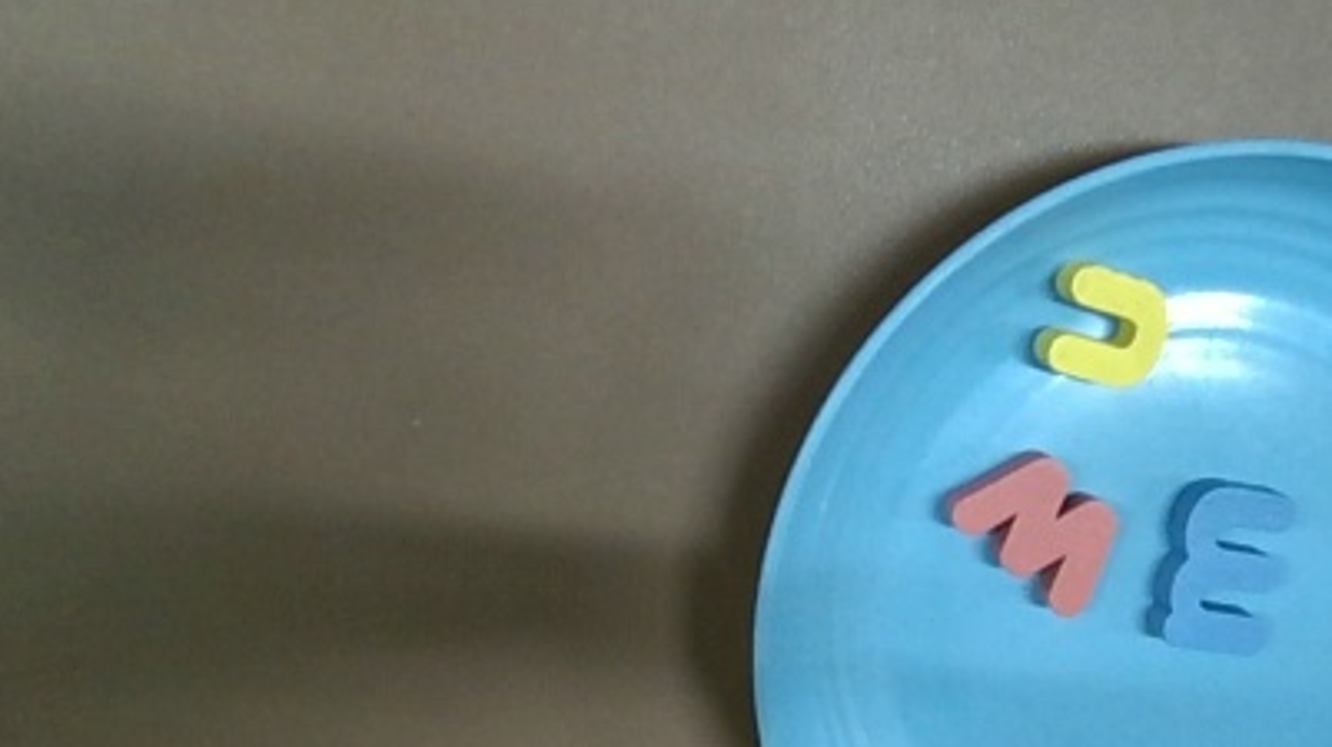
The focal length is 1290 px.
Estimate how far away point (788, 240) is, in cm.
25.8
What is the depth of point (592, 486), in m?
0.26
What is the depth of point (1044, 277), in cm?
26.1
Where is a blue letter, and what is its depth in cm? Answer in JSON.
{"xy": [1224, 569], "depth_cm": 27.4}
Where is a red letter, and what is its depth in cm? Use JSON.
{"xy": [1041, 529], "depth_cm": 26.5}
